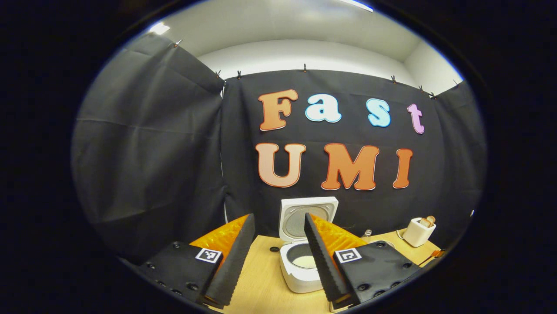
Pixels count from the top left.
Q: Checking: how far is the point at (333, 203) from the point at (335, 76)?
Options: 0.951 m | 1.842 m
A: 0.951 m
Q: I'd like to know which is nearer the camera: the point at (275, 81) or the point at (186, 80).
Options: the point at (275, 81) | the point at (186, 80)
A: the point at (186, 80)
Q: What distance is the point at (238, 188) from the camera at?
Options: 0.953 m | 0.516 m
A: 0.953 m
